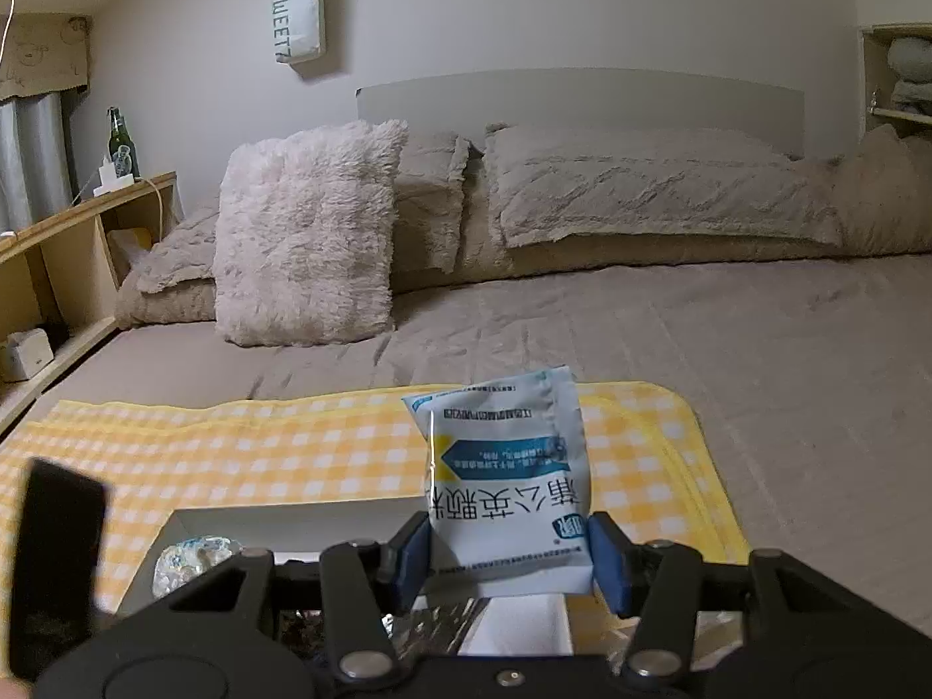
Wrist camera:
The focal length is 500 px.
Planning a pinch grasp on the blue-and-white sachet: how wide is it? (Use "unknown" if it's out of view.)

4.6 cm

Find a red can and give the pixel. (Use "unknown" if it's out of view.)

unknown

